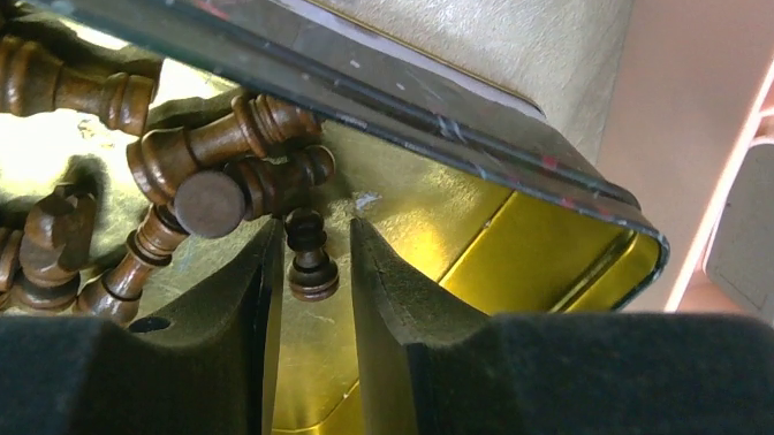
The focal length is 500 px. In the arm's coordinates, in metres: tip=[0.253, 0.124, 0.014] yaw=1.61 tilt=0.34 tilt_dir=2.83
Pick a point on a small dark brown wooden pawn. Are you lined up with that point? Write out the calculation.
Small dark brown wooden pawn: at (311, 264)
Spot straight below the gripper: (317, 228)
Error right in the image ~ -0.002 m
Error up in the image ~ -0.006 m
Image right, in the arm's axes = (cos(yaw), sin(yaw)) = (cos(1.61), sin(1.61)) = (-0.039, 0.999)
Image up, in the arm's axes = (-sin(yaw), cos(yaw)) = (-0.999, -0.039)
Move = error right * image right + error up * image up = -0.002 * (-0.039, 0.999) + (-0.006) * (-0.999, -0.039) = (0.006, -0.002) m
Target = tip + move = (0.253, 0.124) + (0.006, -0.002) = (0.259, 0.122) m
Distance to move = sqrt(0.006**2 + (-0.002)**2) = 0.006 m
Lined up (within 0.02 m)? 0.006 < 0.02, so yes
